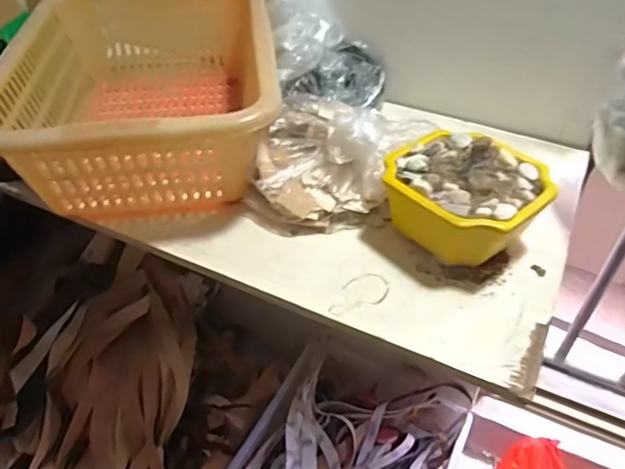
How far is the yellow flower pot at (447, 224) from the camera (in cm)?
38.4
